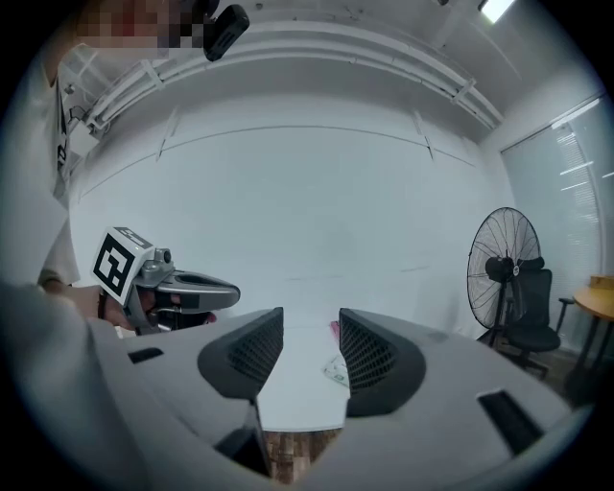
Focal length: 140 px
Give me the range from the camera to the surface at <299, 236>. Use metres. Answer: 0.877 m.
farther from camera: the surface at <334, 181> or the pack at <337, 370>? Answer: The surface at <334, 181>.
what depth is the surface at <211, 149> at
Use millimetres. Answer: 886 mm.
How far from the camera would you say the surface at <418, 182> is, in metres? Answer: 0.966 m.
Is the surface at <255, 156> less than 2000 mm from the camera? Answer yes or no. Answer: Yes.
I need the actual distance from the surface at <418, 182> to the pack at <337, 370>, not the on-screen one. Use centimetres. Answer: 136.0 cm.
